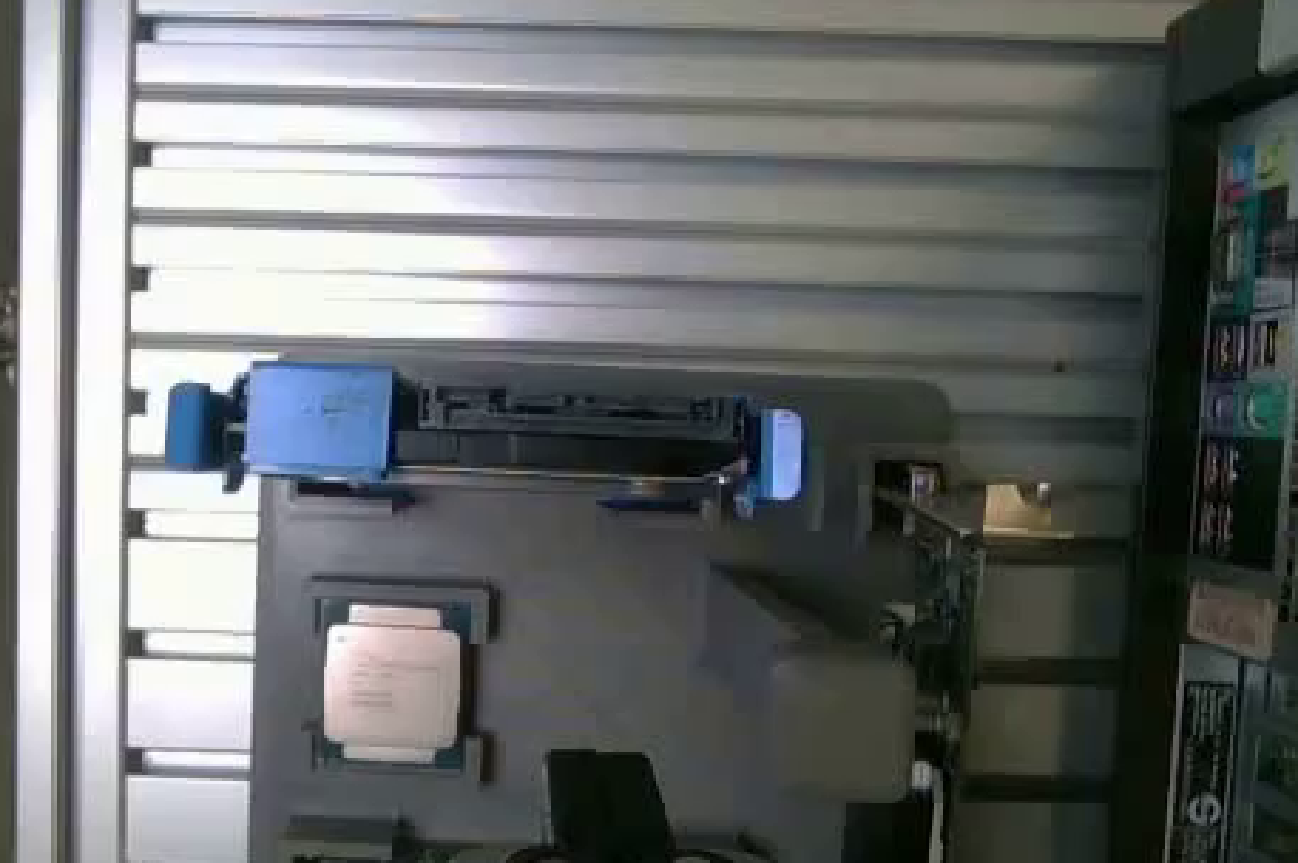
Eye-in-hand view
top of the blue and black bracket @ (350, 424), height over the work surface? approximately 6.6 in
